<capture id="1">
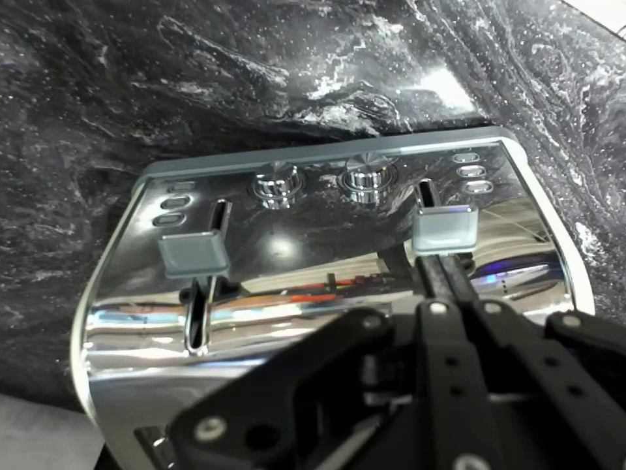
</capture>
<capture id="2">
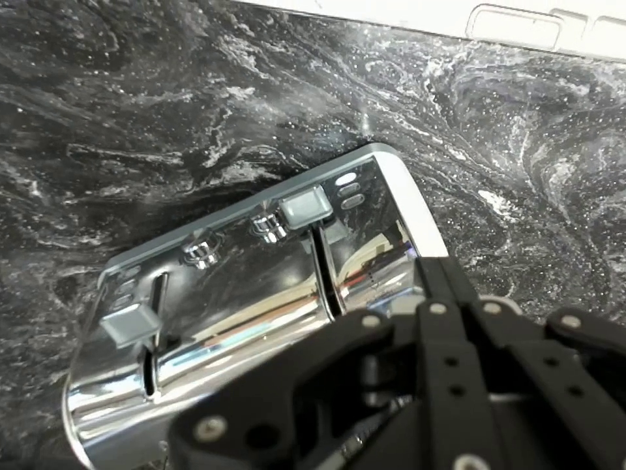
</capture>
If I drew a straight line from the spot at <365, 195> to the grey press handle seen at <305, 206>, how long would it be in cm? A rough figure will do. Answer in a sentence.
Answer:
The grey press handle seen at <305, 206> lies at a distance from the spot at <365, 195> of about 4cm.
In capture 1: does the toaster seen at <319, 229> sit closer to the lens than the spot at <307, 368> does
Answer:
No
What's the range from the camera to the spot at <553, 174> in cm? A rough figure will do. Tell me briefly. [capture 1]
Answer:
The spot at <553, 174> lies at roughly 36cm from the camera.
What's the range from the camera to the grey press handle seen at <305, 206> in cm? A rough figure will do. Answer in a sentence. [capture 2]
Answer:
The photo places the grey press handle seen at <305, 206> at a depth of 34cm.
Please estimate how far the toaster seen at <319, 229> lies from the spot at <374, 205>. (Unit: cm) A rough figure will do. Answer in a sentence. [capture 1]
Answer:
The vector from the toaster seen at <319, 229> to the spot at <374, 205> has a length of 4cm.
